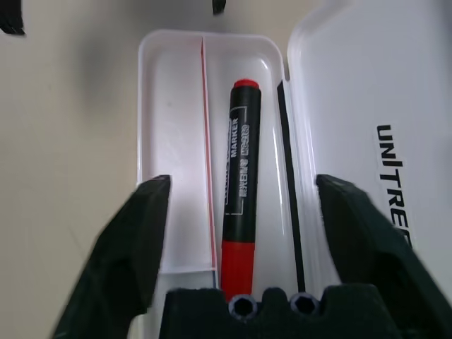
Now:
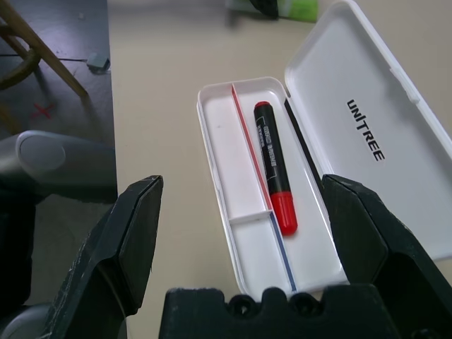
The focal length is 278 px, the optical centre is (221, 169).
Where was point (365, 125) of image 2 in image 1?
[396, 178]
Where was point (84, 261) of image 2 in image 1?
on the gripper
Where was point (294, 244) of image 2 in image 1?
hidden
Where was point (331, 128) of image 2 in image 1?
[340, 155]
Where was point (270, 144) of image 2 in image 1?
[245, 158]
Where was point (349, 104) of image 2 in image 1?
[379, 131]
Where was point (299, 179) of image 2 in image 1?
[272, 215]
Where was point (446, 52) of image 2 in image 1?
out of view
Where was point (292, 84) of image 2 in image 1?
[297, 60]
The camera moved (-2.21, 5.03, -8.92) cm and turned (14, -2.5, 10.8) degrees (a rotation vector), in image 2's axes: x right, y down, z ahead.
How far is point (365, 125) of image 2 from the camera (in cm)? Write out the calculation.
In image 1: (396, 178)
Lens distortion: small
Without the rotation = (396, 178) rotated by (-14, 2.5, -10.8) degrees = (423, 212)
Shift in y = 212 - 125 = 87 px
Pixels from centre = 212 - 169 = 43 px
Depth = (focal length * move down - pixels from centre * move ahead) / shift = (278 * 5.03 - 43 * (-8.92)) / 87 = (1398.34 - (-383.56)) / 87 = 1781.9 / 87 = 20.5 cm
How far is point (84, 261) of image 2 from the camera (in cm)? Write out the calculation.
In image 1: it moves with the camera, so can't triangulate
Depth ~ 7.4 cm
